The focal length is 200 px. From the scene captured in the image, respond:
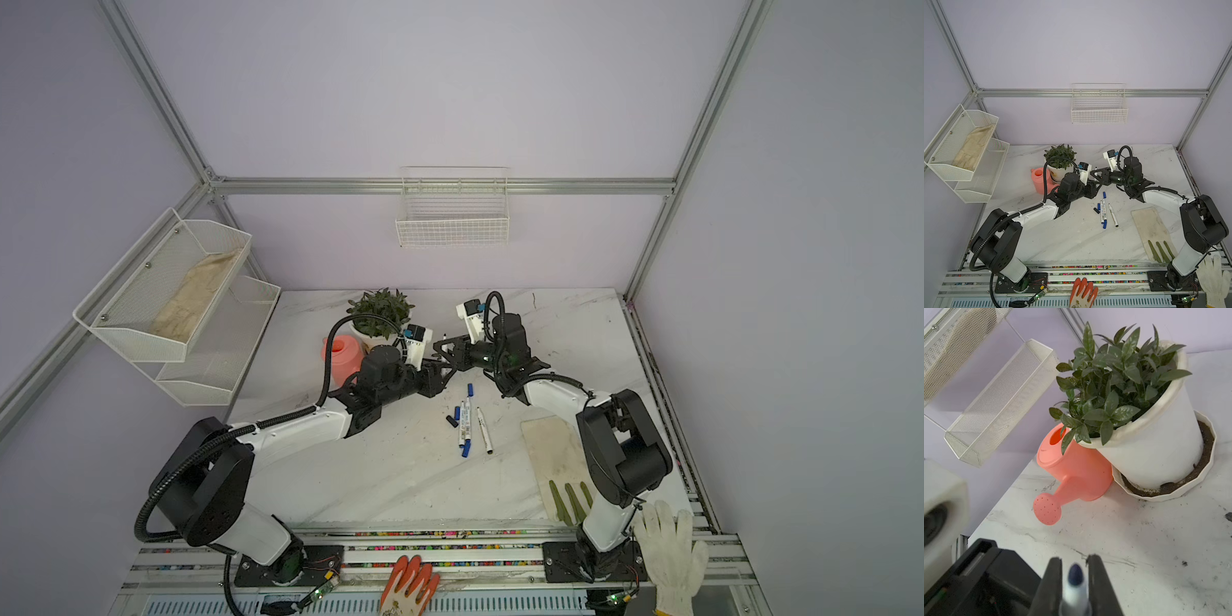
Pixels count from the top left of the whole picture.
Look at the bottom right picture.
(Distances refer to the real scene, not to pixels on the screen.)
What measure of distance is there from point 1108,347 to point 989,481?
56.9 cm

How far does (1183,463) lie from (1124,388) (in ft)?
0.45

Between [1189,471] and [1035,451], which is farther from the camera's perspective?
[1035,451]

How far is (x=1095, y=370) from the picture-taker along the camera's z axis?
0.724 feet

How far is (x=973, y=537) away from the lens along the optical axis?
613mm

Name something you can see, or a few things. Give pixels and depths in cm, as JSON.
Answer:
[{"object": "white pen", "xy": [1074, 604], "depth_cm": 7.2}]

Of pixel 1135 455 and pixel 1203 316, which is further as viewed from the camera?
pixel 1203 316

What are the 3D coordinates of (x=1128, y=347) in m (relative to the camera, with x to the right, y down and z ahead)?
(0.047, -0.102, 0.190)

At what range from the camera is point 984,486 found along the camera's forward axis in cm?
64.9

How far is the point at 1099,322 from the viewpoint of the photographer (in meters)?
0.56

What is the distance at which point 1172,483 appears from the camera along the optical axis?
0.30 metres

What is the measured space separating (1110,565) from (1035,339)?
22.79 inches

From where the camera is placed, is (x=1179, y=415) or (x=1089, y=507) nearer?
(x=1179, y=415)

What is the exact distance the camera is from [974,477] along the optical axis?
0.63 meters

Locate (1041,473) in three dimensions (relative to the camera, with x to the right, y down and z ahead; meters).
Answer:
(-0.103, 0.030, 0.565)

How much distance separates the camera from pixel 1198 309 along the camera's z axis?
35.7 cm

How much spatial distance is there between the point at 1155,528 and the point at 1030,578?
0.21m

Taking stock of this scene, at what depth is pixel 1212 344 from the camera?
15.37 inches
